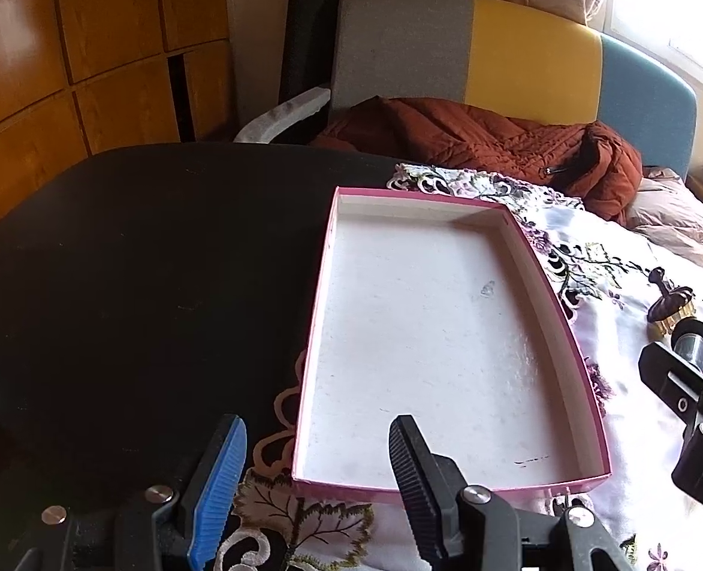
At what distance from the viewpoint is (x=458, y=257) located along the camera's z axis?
33.8 cm

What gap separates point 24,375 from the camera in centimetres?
21.8

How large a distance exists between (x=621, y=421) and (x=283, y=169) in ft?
1.576

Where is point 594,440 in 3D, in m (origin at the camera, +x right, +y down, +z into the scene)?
(0.156, 0.090, 0.180)

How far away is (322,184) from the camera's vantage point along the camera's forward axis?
45.0cm

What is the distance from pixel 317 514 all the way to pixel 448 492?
0.405 ft

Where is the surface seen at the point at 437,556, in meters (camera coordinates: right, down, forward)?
(0.020, 0.056, 0.060)

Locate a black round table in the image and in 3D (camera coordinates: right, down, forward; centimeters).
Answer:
(115,278), at (-23.1, -1.2, 31.1)

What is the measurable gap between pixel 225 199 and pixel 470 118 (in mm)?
626

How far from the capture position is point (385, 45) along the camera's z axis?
861 mm

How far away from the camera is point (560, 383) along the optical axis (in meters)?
0.233

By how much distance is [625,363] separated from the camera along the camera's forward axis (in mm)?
255

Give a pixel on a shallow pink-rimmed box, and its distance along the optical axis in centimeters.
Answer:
(560, 386), 23.3 centimeters

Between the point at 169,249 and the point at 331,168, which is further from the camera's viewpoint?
the point at 331,168

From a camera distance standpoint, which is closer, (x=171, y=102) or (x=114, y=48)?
(x=114, y=48)

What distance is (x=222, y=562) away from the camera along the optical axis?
0.143 m

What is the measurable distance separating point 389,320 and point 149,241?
0.272 metres

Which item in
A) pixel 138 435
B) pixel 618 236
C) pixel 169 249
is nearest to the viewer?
pixel 138 435

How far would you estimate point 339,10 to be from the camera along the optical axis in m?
0.846
